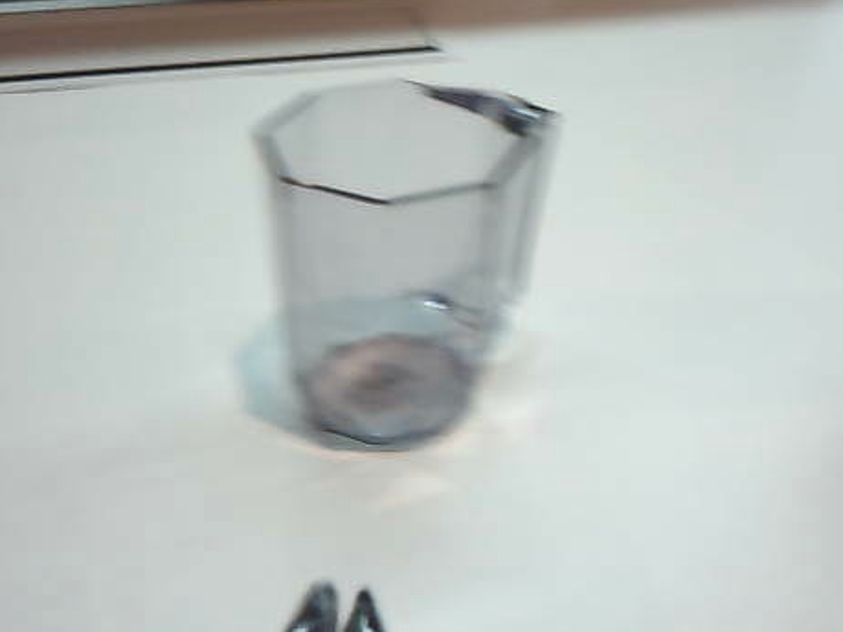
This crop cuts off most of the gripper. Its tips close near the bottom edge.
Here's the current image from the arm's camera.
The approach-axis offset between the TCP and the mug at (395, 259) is 6 inches.
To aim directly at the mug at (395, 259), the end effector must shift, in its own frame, down.
